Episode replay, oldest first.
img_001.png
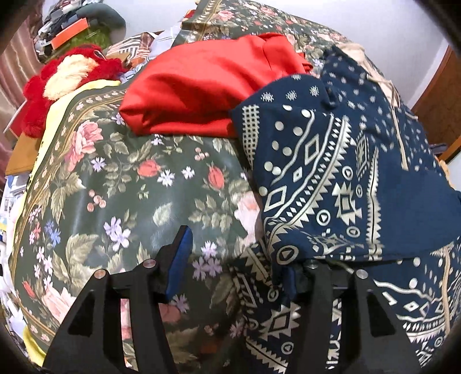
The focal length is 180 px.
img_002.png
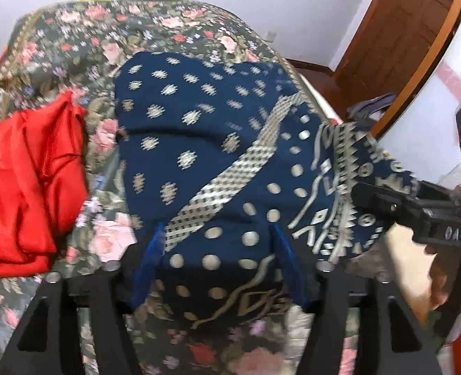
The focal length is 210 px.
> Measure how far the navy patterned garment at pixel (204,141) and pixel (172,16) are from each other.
48.6 centimetres.
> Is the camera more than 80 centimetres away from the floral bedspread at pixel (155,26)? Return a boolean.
False
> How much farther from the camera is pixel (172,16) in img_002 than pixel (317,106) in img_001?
24.3 centimetres.
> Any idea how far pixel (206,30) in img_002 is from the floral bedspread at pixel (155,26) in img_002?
12.5 centimetres.
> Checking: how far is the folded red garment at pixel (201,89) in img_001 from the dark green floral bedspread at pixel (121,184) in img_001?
11.4 centimetres.
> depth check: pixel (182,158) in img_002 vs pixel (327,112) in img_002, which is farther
Pixel (327,112) in img_002.
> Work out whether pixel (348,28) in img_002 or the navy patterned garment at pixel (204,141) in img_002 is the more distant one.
Pixel (348,28) in img_002.
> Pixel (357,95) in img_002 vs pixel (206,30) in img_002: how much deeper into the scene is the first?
122.4 centimetres.
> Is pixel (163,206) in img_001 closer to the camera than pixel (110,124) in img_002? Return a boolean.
True
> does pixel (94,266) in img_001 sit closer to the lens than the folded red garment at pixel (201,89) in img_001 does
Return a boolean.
True
